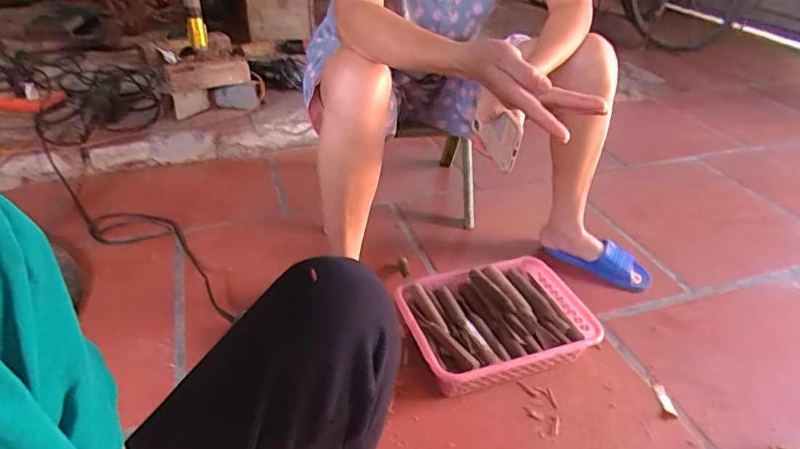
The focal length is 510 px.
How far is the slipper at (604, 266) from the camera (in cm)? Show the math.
Edges: (545, 247), (639, 291)
Real size across the view ≈ 23.1 cm
Apparent size = √((639 − 545)² + (291 − 247)²) = 104 px
Distance = focal length × real size / apparent size = 510 × 23.1 / 104 = 113.3 cm
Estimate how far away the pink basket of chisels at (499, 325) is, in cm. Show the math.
Edges: (419, 350), (582, 301)
Real size across the view ≈ 31.2 cm
Apparent size = √((582 − 419)² + (350 − 301)²) = 170 px
Distance = focal length × real size / apparent size = 510 × 31.2 / 170 = 93.6 cm
